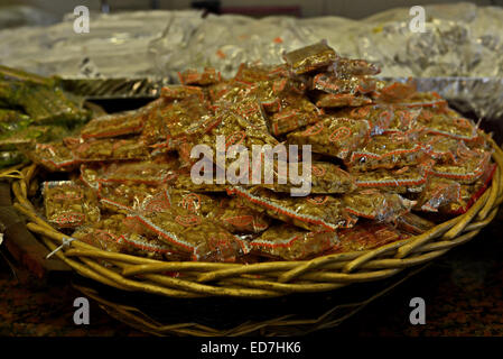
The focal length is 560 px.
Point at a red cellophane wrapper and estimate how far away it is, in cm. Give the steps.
Position in the image: (298, 209)
Edge pixels: (227, 192), (355, 220)
Apparent size = √((355 - 227)² + (220 - 192)²) = 131 px
Physical size ≈ 13.0 cm
Distance = focal length · physical size / apparent size = 560 · 13.0 / 131 = 55.6 cm
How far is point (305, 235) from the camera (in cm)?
55.5
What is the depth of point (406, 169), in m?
0.622
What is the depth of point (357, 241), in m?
0.578
